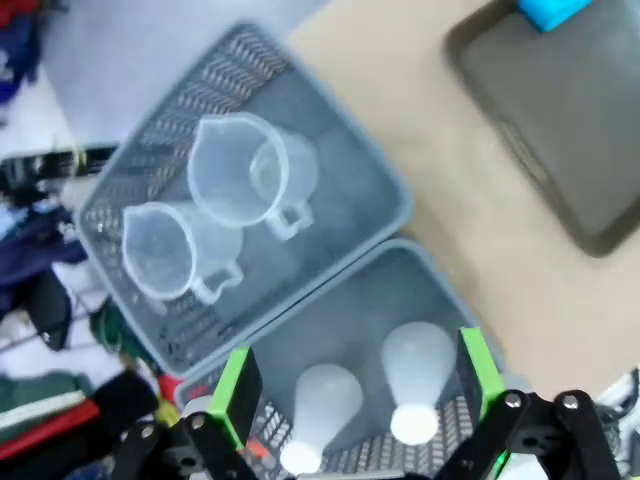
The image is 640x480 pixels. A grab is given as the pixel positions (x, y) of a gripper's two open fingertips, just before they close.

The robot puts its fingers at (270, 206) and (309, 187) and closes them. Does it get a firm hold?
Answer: No

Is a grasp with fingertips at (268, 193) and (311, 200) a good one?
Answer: Yes

